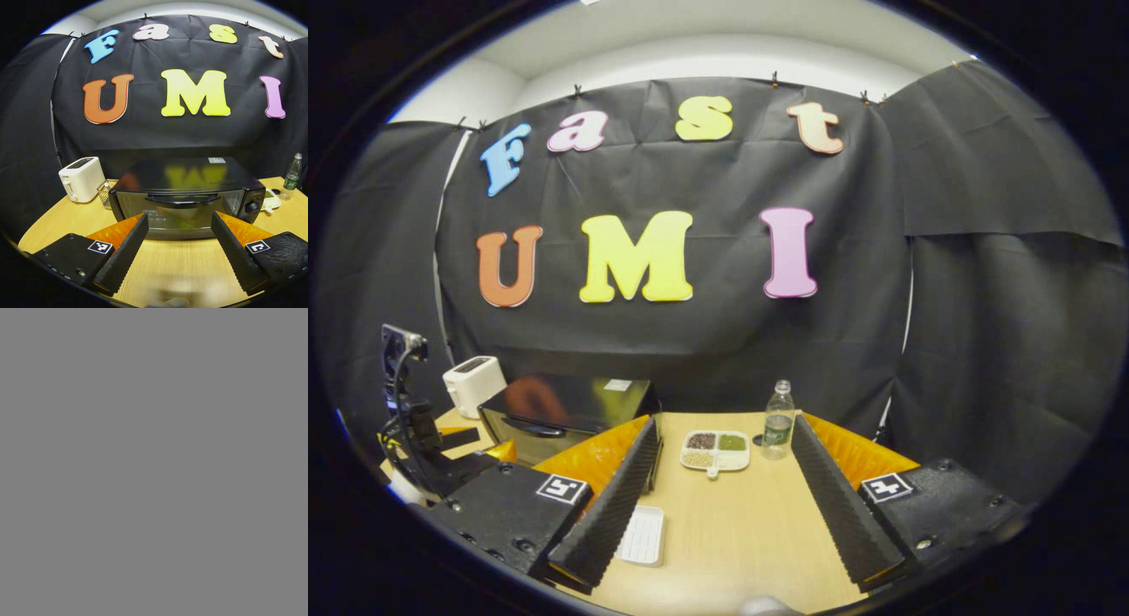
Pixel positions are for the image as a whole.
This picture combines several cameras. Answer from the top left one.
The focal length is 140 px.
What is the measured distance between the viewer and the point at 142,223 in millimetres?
126

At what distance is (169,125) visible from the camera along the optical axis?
22.44 inches

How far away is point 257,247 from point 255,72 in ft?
2.572

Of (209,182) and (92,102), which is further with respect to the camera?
(92,102)

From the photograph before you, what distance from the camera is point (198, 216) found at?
0.780 ft

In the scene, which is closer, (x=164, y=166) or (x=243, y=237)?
(x=243, y=237)

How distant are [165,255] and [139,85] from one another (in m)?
0.708

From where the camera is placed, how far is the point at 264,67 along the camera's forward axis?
0.394 m

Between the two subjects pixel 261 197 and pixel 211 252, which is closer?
pixel 261 197

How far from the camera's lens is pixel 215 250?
0.222 meters

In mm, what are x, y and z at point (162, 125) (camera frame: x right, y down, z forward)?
(35, -139, 575)

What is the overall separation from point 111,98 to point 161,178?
52.5cm

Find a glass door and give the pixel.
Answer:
(183, 196)

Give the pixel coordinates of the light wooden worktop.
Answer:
(175, 269)

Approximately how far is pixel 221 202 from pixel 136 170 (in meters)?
0.219

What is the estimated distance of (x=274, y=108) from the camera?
17.59 inches

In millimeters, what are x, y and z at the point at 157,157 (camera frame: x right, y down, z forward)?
(18, 16, 605)

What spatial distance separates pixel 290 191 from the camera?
0.278m

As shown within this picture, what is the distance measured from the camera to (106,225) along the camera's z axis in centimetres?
34.9
